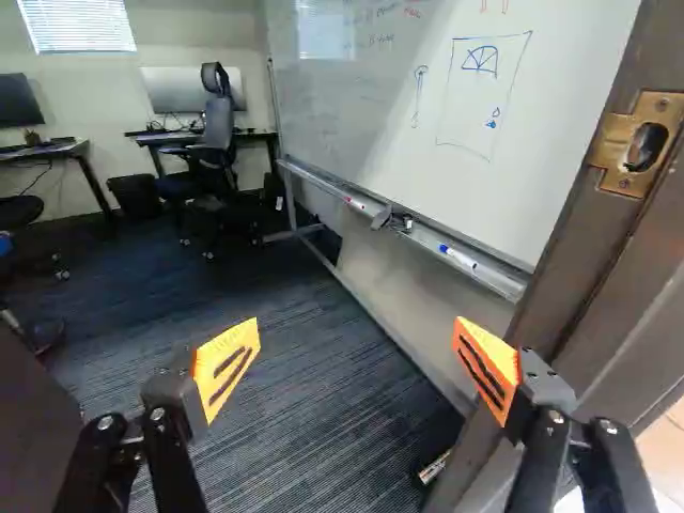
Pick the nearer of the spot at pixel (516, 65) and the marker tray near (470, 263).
The spot at pixel (516, 65), by the look of it.
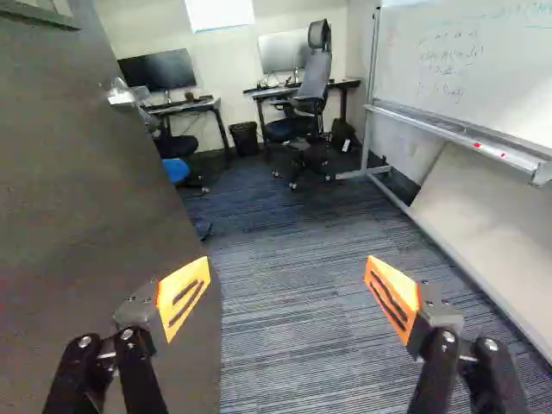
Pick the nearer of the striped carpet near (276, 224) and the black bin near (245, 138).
The striped carpet, by the look of it.
